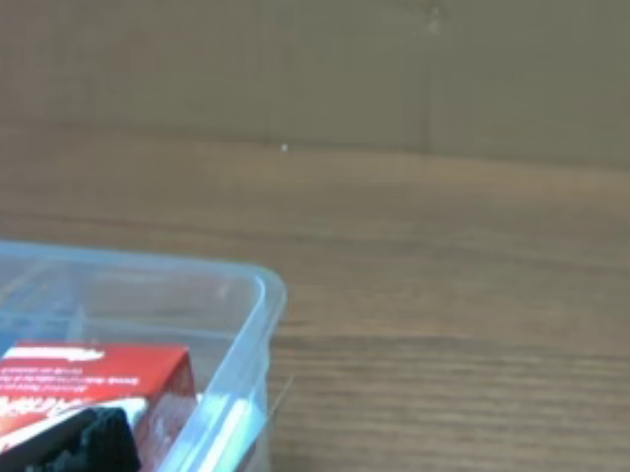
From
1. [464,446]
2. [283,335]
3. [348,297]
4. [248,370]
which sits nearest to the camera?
[248,370]

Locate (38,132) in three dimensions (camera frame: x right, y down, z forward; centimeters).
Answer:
(-24.8, -9.8, 72.6)

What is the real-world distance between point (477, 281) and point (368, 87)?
238 mm

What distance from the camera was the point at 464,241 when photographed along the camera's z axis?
0.50m

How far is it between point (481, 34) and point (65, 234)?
346 mm

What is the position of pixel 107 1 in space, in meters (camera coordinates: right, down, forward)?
(-0.175, -0.204, 0.660)

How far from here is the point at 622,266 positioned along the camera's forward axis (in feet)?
1.51

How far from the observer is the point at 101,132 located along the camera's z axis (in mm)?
714

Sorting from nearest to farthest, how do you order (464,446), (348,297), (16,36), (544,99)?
(464,446) < (348,297) < (544,99) < (16,36)

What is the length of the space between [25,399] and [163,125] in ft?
1.50

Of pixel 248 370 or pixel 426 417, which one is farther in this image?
pixel 426 417

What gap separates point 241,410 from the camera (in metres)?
0.24

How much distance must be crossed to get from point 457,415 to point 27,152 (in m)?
0.48

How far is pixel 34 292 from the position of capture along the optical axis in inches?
13.04

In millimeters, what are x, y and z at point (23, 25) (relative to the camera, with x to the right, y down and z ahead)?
(-254, -190, 698)

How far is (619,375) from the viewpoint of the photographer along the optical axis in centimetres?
36.8

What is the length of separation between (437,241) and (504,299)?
80mm

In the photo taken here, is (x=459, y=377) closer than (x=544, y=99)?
Yes

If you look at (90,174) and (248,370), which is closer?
(248,370)

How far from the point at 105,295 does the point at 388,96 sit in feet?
1.21

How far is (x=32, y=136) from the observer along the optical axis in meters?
0.71

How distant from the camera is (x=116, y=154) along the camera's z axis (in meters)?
0.67

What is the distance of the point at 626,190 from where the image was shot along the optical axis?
0.55 metres
